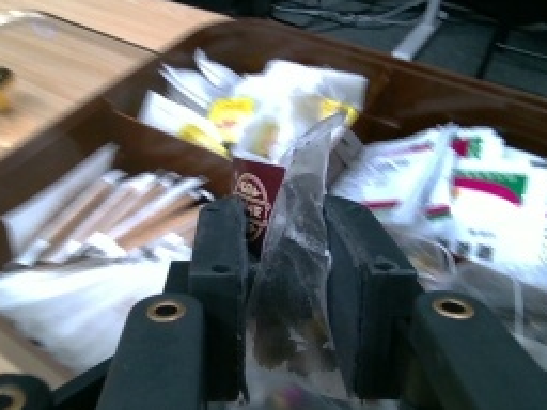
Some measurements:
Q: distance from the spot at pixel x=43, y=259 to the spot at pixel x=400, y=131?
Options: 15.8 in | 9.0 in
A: 9.0 in
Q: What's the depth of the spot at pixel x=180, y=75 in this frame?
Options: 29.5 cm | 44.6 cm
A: 29.5 cm
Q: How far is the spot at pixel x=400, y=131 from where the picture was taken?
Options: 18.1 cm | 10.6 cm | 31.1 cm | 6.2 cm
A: 31.1 cm
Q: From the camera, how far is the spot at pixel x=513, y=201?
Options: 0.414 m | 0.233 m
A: 0.233 m
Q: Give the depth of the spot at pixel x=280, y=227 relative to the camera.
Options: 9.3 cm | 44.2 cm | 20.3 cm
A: 9.3 cm
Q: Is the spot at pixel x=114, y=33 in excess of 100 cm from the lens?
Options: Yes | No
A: No
